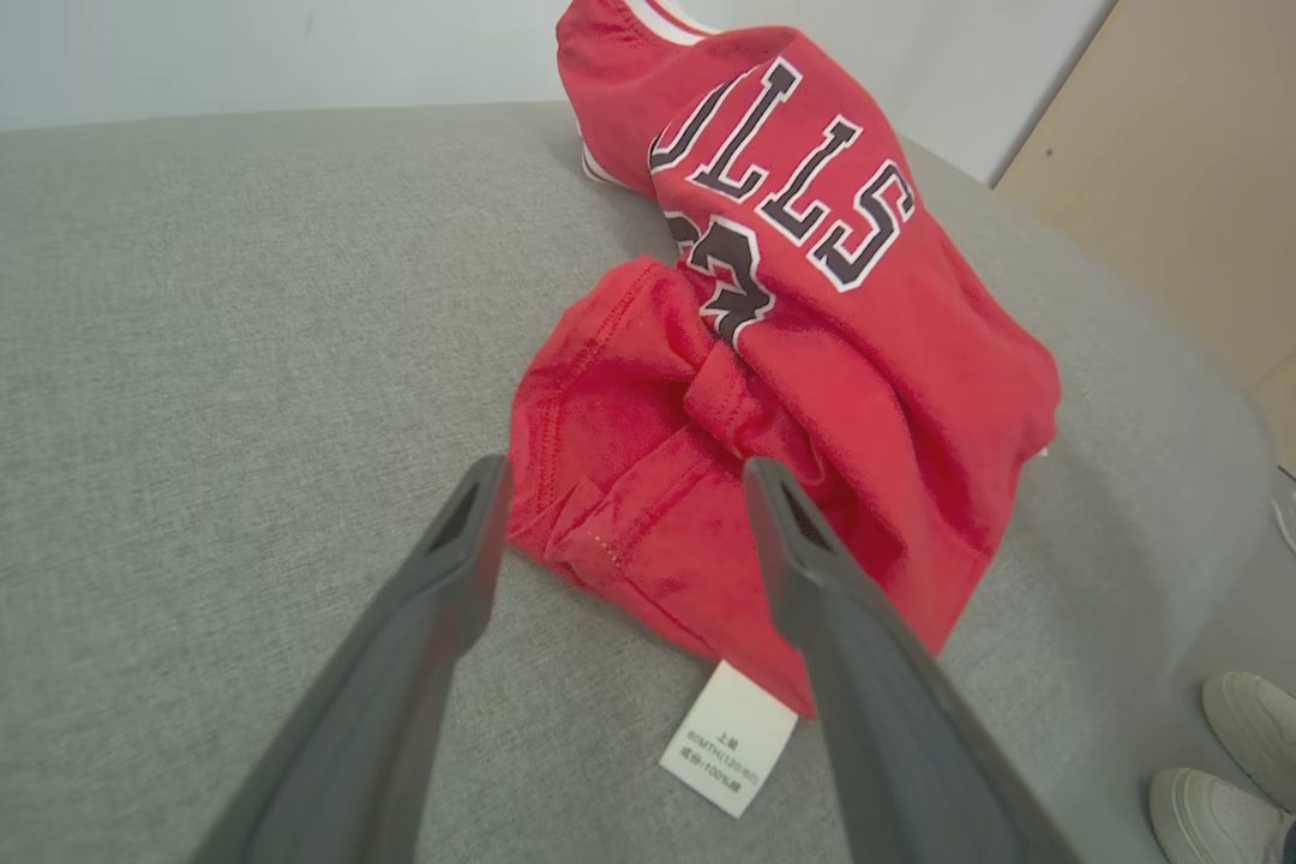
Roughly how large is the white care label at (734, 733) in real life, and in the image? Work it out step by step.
Actual size ≈ 3.3 cm
Edges: (694, 791), (764, 691)
Apparent size = sqrt((764 - 694)^2 + (791 - 691)^2) = 122 px
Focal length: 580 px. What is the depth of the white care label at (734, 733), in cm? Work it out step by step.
Depth = focal length * actual size / apparent size = 580 * 3.3 / 122 = 15.7 cm
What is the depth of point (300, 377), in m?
0.191
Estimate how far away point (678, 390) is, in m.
0.206
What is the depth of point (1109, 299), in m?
0.395
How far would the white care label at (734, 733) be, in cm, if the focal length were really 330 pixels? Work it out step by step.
Depth = focal length * actual size / apparent size = 330 * 3.3 / 122 = 8.9 cm
